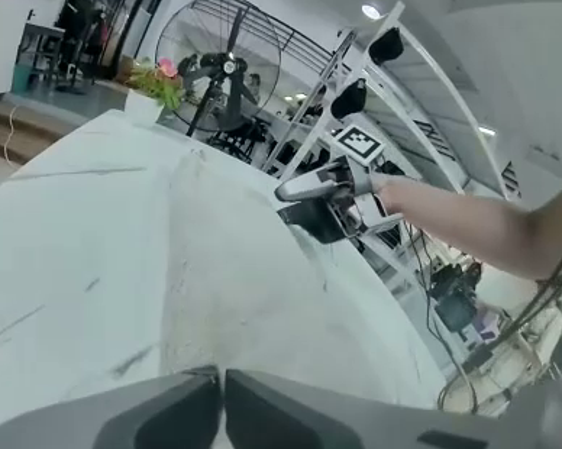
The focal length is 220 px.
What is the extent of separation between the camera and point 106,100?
2.259 metres

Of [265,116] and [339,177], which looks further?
[265,116]

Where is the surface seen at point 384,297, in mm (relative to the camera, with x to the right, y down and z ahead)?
(234, 151, 466)

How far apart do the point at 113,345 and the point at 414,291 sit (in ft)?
6.264

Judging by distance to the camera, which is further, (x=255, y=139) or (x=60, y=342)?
(x=255, y=139)

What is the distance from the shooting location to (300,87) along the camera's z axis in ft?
19.385

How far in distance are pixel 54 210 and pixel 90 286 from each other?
84 millimetres

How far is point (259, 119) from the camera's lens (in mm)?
2532

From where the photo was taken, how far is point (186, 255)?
175 millimetres

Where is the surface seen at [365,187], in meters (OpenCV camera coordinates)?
(0.119, -0.053, 0.316)

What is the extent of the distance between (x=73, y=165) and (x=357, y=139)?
1.254 feet

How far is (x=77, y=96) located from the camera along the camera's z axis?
6.017ft

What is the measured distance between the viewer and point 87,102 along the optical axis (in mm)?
1843

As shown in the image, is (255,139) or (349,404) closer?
(349,404)

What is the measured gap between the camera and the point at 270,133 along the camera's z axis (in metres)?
2.687

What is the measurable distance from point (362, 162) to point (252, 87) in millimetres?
1294

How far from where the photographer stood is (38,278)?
74 millimetres

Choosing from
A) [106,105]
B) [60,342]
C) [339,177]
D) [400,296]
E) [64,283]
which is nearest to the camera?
[60,342]

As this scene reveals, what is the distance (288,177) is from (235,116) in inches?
20.66

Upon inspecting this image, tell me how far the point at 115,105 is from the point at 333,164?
10.957 ft

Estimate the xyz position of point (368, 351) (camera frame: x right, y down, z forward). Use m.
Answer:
(0.119, 0.153, 0.251)

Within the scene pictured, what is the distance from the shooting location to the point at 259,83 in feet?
4.342

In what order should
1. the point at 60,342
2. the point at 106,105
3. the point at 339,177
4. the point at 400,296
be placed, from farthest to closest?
1. the point at 106,105
2. the point at 400,296
3. the point at 339,177
4. the point at 60,342
